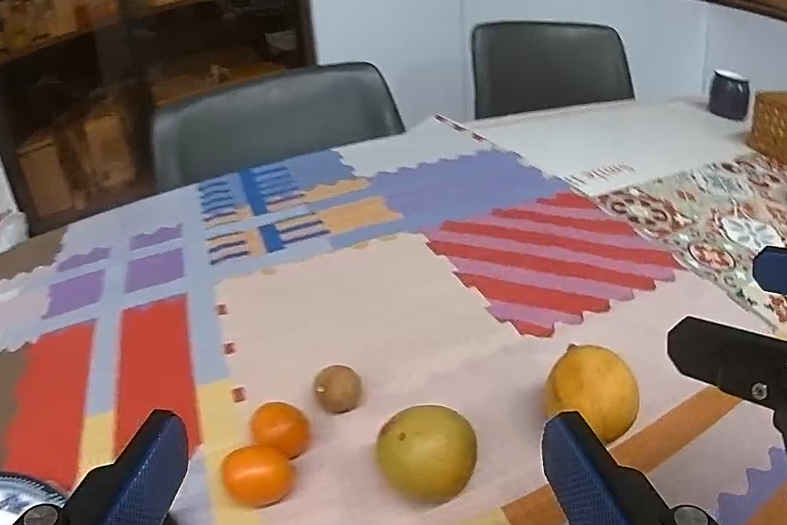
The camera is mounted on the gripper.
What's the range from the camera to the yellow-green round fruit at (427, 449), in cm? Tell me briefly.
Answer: Roughly 21.9 cm from the viewpoint.
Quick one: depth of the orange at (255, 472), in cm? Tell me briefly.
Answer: Roughly 23.5 cm.
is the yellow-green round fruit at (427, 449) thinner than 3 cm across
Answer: no
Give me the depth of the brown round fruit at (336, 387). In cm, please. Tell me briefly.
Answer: It's about 28.7 cm away.
